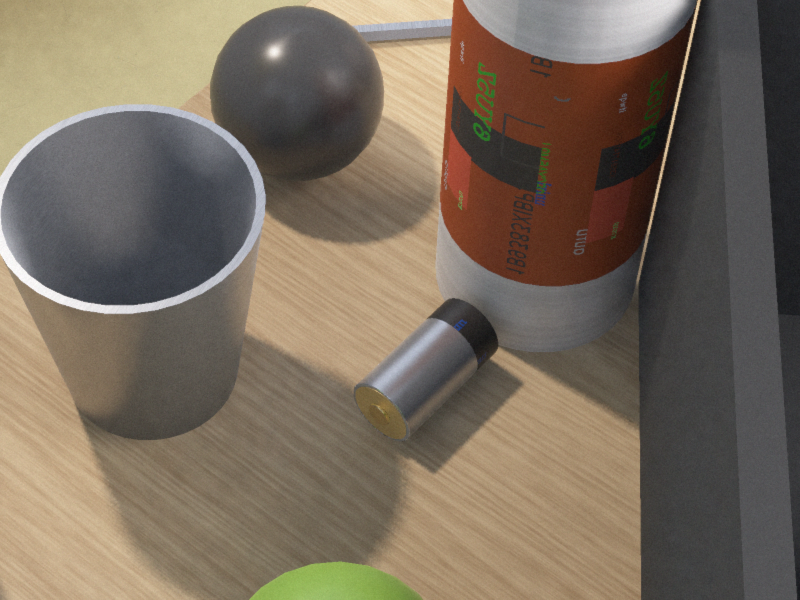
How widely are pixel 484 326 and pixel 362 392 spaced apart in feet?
0.164

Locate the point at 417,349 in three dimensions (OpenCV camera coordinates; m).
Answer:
(0.006, 0.017, 0.623)

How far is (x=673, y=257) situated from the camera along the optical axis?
0.579 meters

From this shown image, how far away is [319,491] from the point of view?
618 millimetres

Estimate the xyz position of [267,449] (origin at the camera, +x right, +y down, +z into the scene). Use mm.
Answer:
(-47, 52, 628)

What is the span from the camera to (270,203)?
0.695 meters

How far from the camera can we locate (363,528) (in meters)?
0.610

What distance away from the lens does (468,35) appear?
55.5 cm

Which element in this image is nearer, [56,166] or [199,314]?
[199,314]

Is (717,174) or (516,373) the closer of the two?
(717,174)

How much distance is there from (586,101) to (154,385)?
0.170 meters

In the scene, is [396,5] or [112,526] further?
[396,5]

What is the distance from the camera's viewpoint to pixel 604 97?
0.549m

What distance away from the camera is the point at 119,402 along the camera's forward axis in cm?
60.3

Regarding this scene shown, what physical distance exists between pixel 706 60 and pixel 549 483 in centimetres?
16.6

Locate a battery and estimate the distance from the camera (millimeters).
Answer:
[426, 369], 619 millimeters

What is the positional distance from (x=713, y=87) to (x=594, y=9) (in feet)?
0.135

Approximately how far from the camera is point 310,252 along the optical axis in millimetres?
681
